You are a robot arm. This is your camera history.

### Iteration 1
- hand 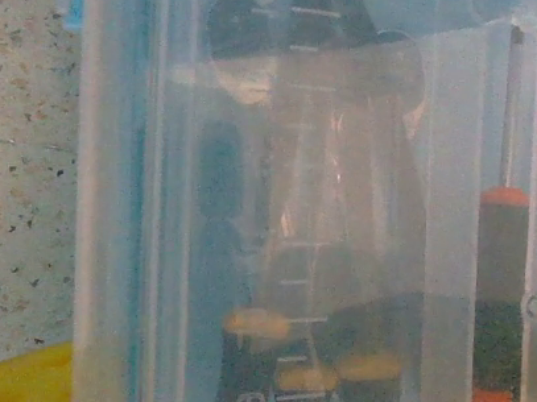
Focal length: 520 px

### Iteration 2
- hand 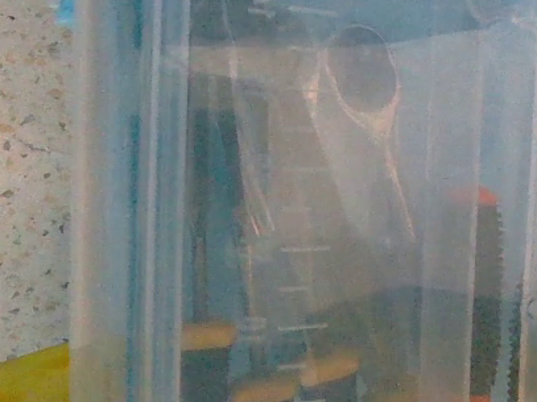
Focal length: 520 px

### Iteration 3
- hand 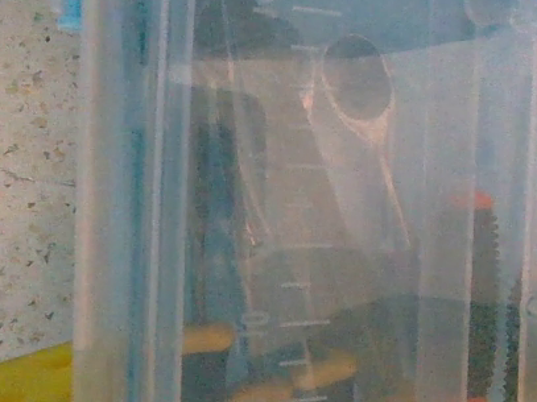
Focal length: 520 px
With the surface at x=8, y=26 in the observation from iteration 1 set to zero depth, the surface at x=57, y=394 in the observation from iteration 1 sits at -3.4 inches.
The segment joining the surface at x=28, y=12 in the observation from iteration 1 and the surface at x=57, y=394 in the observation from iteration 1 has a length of 5.2 inches.
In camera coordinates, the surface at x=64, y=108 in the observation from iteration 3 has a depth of 6.7 inches.
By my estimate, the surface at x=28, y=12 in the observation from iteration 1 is 6.5 inches from the camera.
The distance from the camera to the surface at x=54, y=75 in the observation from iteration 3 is 6.7 inches.
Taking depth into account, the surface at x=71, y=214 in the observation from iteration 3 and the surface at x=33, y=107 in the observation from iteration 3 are 1.4 inches apart.
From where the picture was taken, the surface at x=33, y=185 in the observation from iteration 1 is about 6.6 inches away.
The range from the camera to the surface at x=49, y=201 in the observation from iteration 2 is 6.8 inches.
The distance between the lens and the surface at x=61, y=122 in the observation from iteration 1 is 6.7 inches.
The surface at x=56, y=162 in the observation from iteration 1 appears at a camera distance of 6.7 inches.
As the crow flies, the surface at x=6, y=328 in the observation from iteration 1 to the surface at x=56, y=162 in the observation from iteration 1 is 2.1 inches.
